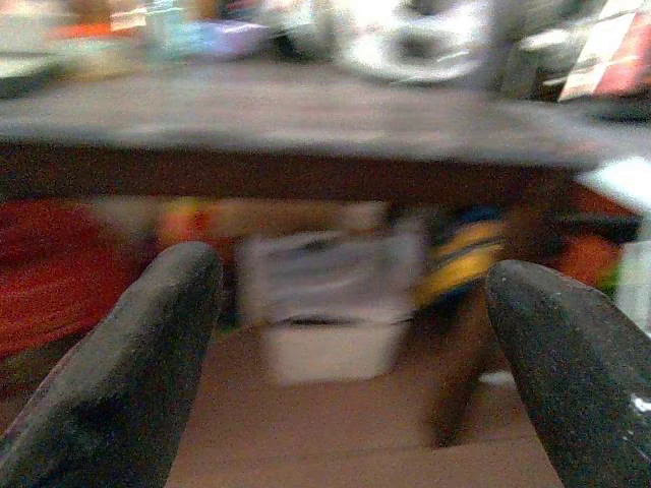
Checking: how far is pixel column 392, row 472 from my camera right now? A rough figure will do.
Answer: About 86 cm
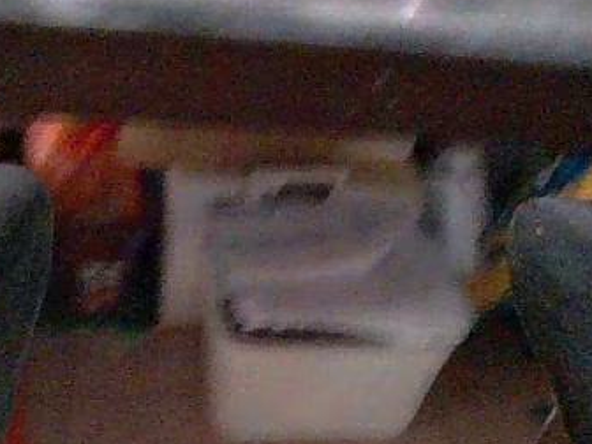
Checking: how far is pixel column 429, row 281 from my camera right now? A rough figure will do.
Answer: About 94 cm
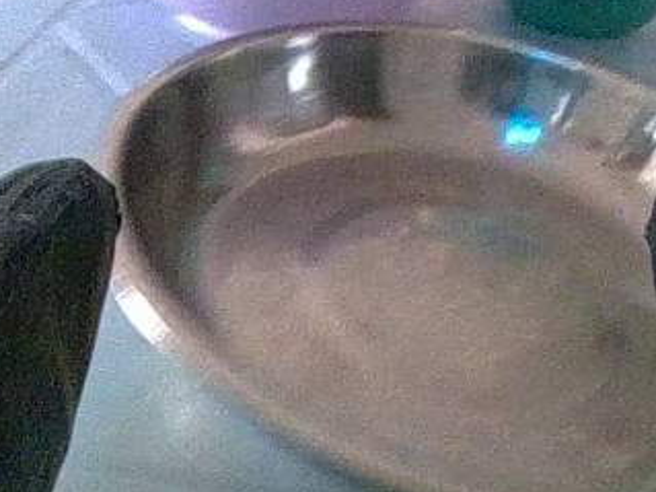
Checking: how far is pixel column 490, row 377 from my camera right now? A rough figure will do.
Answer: About 17 cm
